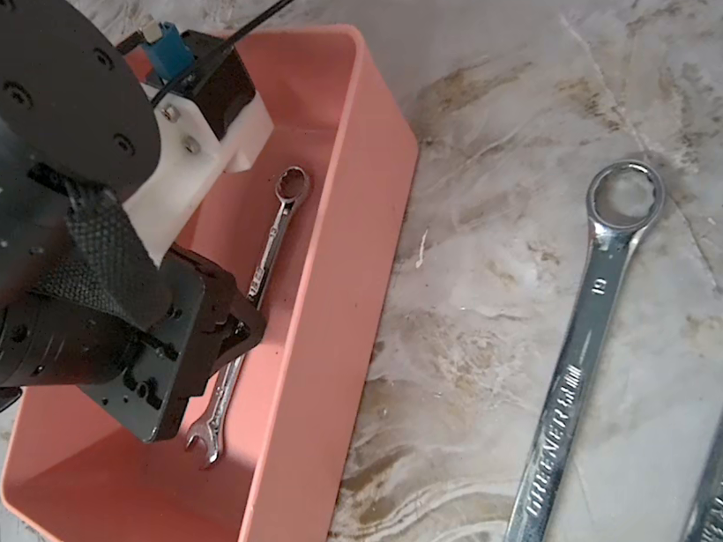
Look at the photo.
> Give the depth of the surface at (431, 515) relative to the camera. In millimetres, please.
Estimated at 268 millimetres.
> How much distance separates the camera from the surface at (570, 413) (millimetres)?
247 millimetres, roughly.
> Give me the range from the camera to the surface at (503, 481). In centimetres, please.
26 centimetres, roughly.
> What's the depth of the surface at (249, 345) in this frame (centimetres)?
That's 30 centimetres.
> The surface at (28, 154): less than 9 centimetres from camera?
No.
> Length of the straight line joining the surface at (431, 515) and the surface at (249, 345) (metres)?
Close to 0.12 metres.
